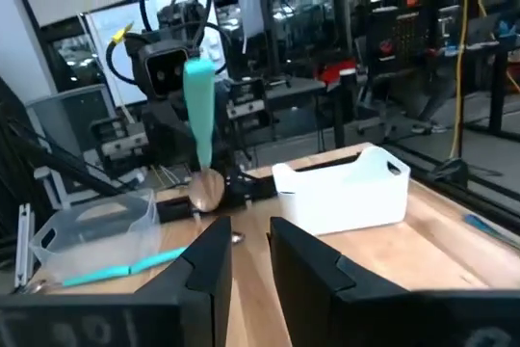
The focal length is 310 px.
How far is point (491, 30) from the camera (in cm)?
238.5
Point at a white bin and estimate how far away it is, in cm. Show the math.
Position in the image: (346, 197)
Edges: (281, 202), (409, 180)
Apparent size = sqrt((409 - 281)^2 + (202 - 180)^2) = 130 px
Actual size: about 18.5 cm
Distance from the camera = focal length * actual size / apparent size = 310 * 18.5 / 130 = 44.1 cm
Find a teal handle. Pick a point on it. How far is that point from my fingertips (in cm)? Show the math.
Where the fingertips would meet: pixel (254, 226), depth: about 10.9 cm
Teal handle: pixel (197, 80), depth: about 19.6 cm
Ahead = object depth - fingertip depth = 19.6 - 10.9 = 8.7 cm
Right of the fingertips: about -2.7 cm
Down from the fingertips: about -7.7 cm
Total distance = sqrt(ahead^2 + right^2 + down^2) = sqrt(8.7^2 + (-2.7)^2 + (-7.7)^2) = 11.9 cm
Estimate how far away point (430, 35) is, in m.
2.012
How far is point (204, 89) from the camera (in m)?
0.203
